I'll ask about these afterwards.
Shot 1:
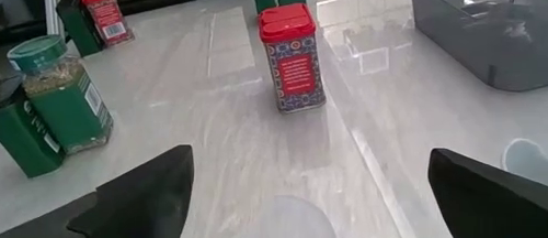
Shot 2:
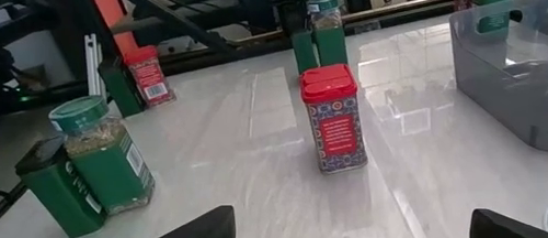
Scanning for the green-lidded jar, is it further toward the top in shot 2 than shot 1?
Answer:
no
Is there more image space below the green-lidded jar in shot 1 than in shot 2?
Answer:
yes
